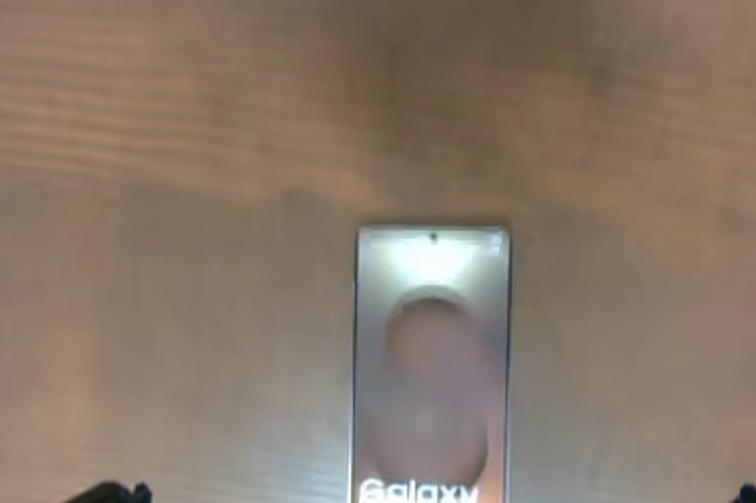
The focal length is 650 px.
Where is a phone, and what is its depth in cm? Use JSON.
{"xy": [432, 269], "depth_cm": 32.0}
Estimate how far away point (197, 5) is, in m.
0.330
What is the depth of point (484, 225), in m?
0.329
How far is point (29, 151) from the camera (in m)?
0.328
